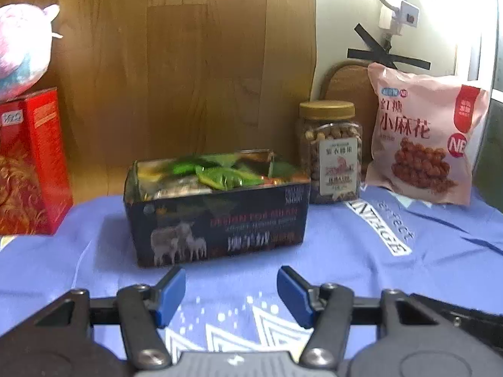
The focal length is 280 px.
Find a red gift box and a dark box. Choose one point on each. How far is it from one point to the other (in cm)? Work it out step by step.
Red gift box: at (16, 190), depth ≈ 29.5 cm
Dark box: at (199, 226), depth ≈ 28.5 cm
Offset across the image ≈ 26.2 cm
Depth offset = 29.5 - 28.5 = 1.0 cm
Total distance = √(offset across the image² + depth offset²) = √(26.2² + 1.0²) = 26.2 cm
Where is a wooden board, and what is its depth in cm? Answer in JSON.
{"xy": [185, 49], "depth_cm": 35.8}
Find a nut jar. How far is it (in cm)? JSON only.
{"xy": [328, 131], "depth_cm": 37.8}
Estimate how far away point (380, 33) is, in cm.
39.3
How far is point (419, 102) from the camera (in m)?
0.364
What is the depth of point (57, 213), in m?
0.350
